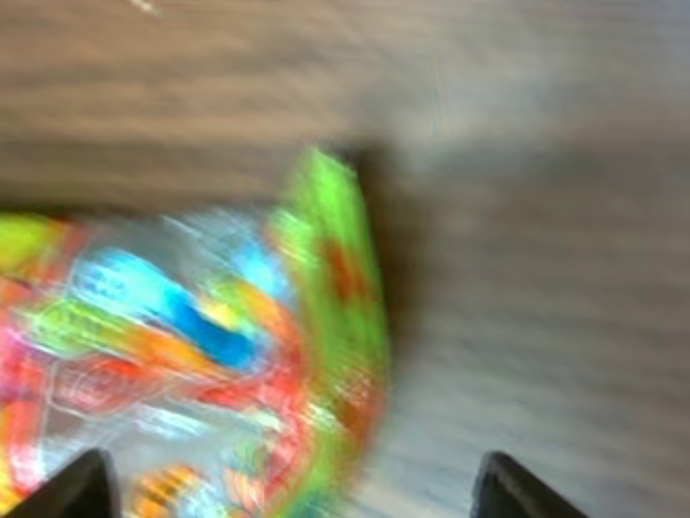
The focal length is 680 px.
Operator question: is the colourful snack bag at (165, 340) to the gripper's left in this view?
yes

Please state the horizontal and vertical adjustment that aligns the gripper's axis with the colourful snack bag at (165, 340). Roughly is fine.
0.03 meters left, then 0.02 meters down

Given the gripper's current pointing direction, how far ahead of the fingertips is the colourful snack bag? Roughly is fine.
about 0.07 meters

